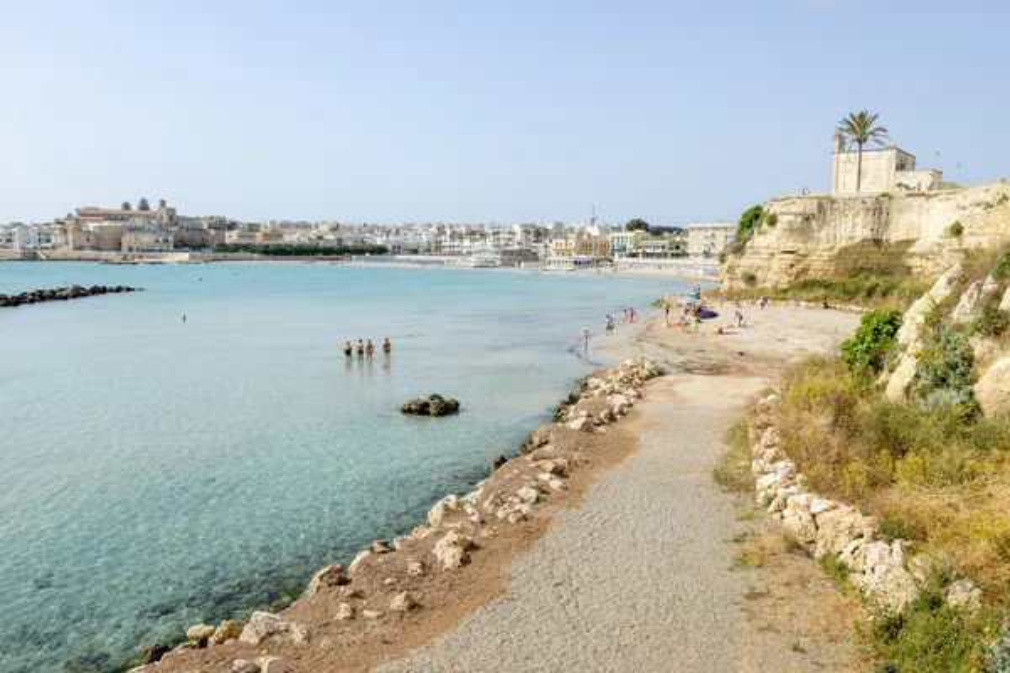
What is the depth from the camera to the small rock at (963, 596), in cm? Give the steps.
Edges: (945, 593), (982, 593)
Real size across the view ≈ 35.9 cm
Size in pixels = 982 - 945 = 37 px
Focal length ≈ 720 px
Distance from the camera = focal length * real size / size in pixels = 720 * 35.9 / 37 = 698.6 cm
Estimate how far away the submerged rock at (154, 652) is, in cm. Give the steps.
Edges: (143, 663), (166, 642)
Real size across the view ≈ 38.8 cm
Size in pixels = sqrt((166 - 143)^2 + (663 - 642)^2) = 31 px
Distance from the camera = focal length * real size / size in pixels = 720 * 38.8 / 31 = 901.2 cm
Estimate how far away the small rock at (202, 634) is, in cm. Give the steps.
Edges: (186, 633), (214, 633)
Real size across the view ≈ 35.2 cm
Size in pixels = 214 - 186 = 28 px
Distance from the camera = focal length * real size / size in pixels = 720 * 35.2 / 28 = 905.1 cm
